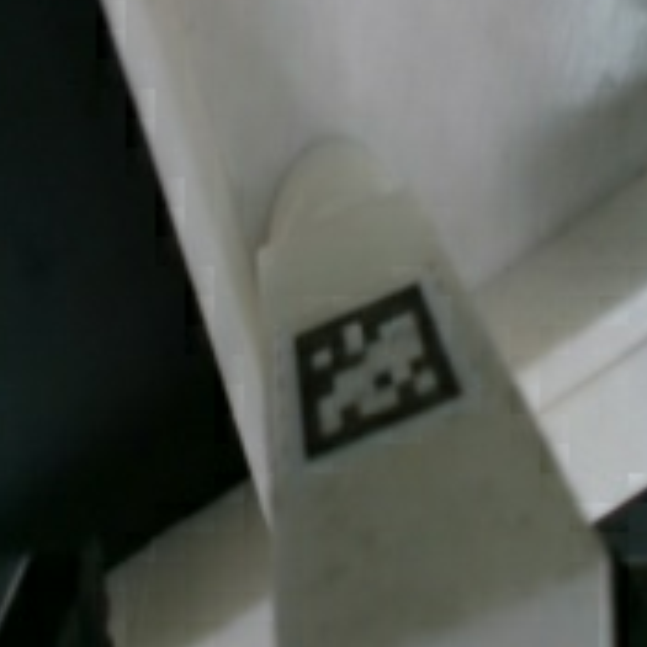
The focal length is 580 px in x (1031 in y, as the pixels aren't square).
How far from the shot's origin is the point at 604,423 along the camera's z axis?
0.130m

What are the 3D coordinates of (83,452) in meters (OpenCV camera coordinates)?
(-0.061, 0.019, 0.148)

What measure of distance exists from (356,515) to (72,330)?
3.97 inches

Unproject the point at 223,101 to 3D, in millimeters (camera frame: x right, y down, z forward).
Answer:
(-23, -29, 132)

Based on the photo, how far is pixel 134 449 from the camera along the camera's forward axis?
0.150 meters

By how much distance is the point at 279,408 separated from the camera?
0.259 feet

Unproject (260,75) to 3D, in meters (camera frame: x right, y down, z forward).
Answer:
(-0.014, -0.032, 0.132)

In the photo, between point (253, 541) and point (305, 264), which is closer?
point (305, 264)

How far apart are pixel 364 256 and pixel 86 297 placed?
0.075 m

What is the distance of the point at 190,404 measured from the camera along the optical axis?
0.148 m

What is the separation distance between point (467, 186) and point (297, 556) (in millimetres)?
95

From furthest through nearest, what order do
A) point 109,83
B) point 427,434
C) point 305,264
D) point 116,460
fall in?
1. point 116,460
2. point 109,83
3. point 305,264
4. point 427,434

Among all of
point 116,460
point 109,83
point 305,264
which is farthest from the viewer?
point 116,460

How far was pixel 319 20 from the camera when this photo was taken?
0.130m

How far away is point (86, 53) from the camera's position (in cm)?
12.7

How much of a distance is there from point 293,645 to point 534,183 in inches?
4.33

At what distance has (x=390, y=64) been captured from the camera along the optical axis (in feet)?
0.440

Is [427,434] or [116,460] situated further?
[116,460]

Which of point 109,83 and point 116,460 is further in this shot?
point 116,460

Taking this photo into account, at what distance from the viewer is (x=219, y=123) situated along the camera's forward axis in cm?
13.3

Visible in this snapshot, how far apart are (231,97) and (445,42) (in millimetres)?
50

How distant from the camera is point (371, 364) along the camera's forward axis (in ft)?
0.265

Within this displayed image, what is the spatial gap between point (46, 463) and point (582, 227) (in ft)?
0.453
